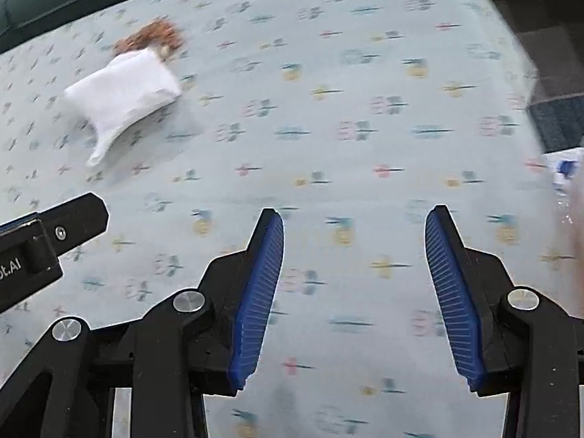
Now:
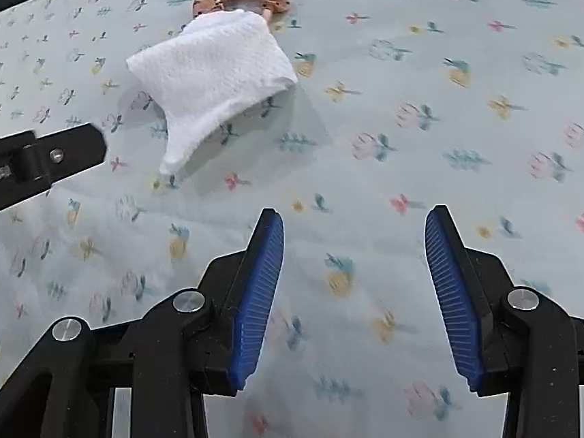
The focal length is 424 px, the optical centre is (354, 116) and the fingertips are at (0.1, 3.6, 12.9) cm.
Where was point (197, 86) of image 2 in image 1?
[114, 106]
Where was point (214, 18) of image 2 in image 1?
[125, 57]
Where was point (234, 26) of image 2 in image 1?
[134, 60]
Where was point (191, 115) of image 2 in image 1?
[111, 128]
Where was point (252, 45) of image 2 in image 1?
[149, 72]
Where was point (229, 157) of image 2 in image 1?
[136, 152]
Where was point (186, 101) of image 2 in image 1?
[107, 118]
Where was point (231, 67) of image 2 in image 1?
[136, 90]
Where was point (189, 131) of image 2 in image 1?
[108, 137]
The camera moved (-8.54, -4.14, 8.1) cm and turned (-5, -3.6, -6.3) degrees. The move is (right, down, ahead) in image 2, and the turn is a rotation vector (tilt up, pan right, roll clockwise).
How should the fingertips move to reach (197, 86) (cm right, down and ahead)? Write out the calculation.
Same point in image 1: (114, 106)
Lens distortion: too large to triangulate
Depth by eye ~ 24.8 cm
Right of the camera ~ -9.6 cm
Down from the camera ~ -1.9 cm
Offset = (right, down, depth) - fingertips = (-9.6, -1.9, 24.8) - (0.1, 3.6, 12.9) = (-9.7, -5.5, 11.9) cm
Between the fingers? no
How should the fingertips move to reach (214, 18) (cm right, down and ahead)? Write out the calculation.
Same point in image 1: (125, 57)
Lens distortion: too large to triangulate
Depth by eye ~ 27.9 cm
Right of the camera ~ -9.8 cm
Down from the camera ~ -6.9 cm
Offset = (right, down, depth) - fingertips = (-9.8, -6.9, 27.9) - (0.1, 3.6, 12.9) = (-9.9, -10.5, 15.0) cm
Between the fingers? no
